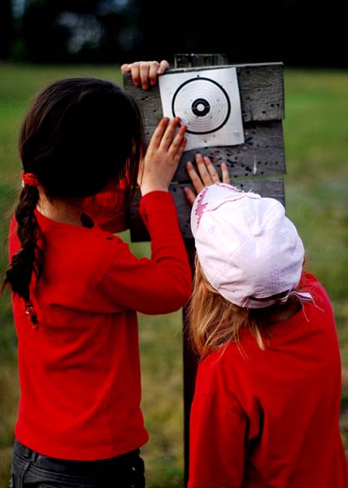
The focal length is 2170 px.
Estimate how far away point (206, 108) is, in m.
4.27
